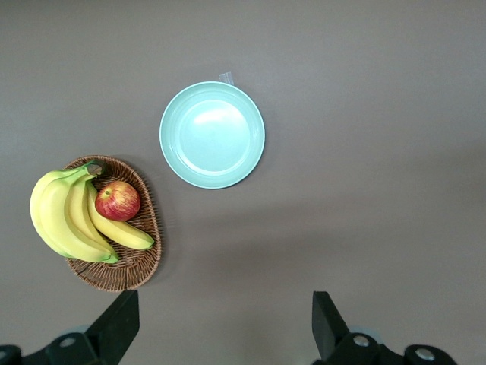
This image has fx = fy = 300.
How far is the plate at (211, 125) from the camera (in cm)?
55.2
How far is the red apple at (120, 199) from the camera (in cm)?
52.7
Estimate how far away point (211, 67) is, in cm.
55.4
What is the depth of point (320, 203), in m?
0.583
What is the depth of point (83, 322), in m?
0.645
